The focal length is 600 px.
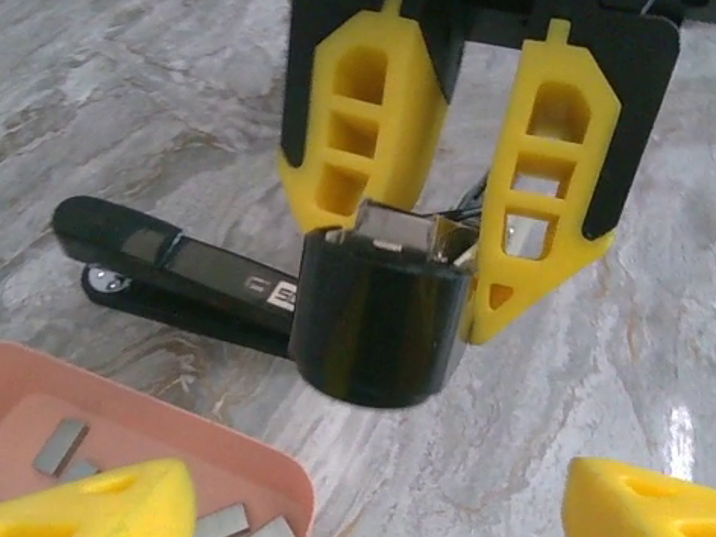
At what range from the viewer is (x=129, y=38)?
0.485m

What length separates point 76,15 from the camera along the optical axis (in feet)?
1.669

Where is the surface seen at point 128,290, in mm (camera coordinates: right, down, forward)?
(-126, 12, 328)

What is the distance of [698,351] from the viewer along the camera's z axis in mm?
298

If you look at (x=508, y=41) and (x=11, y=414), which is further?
(x=11, y=414)

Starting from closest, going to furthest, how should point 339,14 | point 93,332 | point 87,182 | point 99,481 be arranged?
point 99,481 → point 339,14 → point 93,332 → point 87,182

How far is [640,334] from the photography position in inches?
12.02

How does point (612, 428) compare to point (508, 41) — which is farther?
point (612, 428)

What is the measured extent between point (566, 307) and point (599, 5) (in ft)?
0.781

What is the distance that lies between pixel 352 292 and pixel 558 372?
24.0 centimetres

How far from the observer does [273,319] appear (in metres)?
0.286

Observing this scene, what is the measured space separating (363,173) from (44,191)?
0.337 metres

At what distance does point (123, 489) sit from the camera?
79 mm

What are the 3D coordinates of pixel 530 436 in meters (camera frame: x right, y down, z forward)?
(0.081, 0.079, 0.278)

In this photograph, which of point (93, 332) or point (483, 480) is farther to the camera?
point (93, 332)

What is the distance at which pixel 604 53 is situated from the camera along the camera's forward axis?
0.101m

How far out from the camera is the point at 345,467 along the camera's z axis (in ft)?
0.901

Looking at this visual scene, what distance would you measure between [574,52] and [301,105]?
53 mm

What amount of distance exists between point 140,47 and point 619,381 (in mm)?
425

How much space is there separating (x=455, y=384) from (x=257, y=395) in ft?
0.325

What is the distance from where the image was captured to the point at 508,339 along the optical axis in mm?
308

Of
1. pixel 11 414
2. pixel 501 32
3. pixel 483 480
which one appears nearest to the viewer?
pixel 501 32

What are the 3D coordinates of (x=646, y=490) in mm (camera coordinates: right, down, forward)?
(38, 29, 77)
